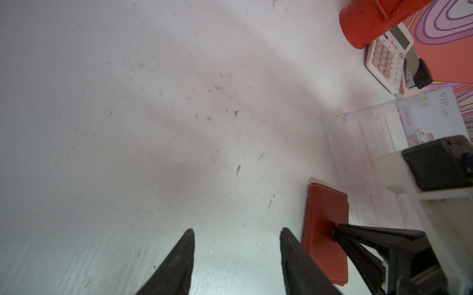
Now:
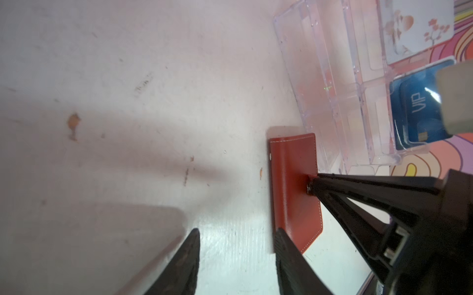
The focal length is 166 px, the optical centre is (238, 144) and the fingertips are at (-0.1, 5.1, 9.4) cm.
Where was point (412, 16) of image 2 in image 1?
[431, 133]
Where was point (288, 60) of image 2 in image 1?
[332, 145]
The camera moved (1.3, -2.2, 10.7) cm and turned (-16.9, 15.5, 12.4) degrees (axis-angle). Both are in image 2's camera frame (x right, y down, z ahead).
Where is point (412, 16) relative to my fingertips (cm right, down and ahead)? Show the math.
In image 1: (431, 133)
Lens distortion: small
With the camera's turn undone = (431, 133) rotated by (16.9, -15.5, -12.4) degrees = (350, 58)
Parallax in x = 350 - 412 = -62 px
Pixels from centre = 350 - 238 = 112 px
Depth = (focal length · move right - pixels from centre · move ahead) / parallax = (166 · 1.3 - 112 · 10.7) / (-62) = (215.8 - 1198.4) / (-62) = -982.6 / (-62) = 15.8 cm
Right of the camera ≈ 16.7 cm
Down from the camera ≈ -11.6 cm
From the fingertips = (right, down, depth) - fingertips = (16.7, -11.6, 15.8) - (-0.1, 5.1, 9.4) = (16.8, -16.7, 6.4) cm
Is that point where the fingertips would close? no
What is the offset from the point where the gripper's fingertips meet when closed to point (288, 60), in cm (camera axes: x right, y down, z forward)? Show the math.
In image 1: (332, 145)
Lens distortion: small, but non-square pixels can throw off triangulation
Depth by eye ≈ 17.5 cm
Right of the camera ≈ 5.3 cm
Down from the camera ≈ -8.3 cm
From the fingertips = (right, down, depth) - fingertips = (5.3, -8.3, 17.5) - (-0.1, 5.1, 9.4) = (5.4, -13.4, 8.1) cm
Is that point where the fingertips would close? no
